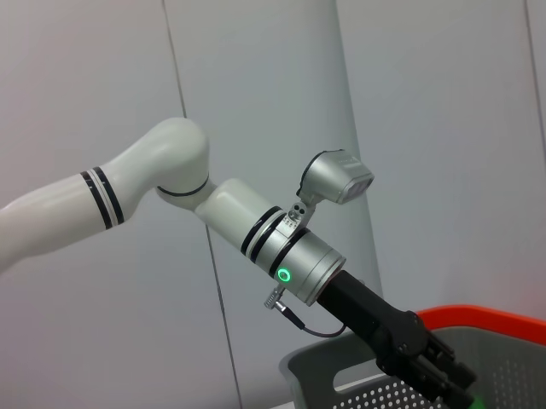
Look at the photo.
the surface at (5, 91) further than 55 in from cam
No.
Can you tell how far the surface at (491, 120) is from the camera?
I'd say 0.589 m.
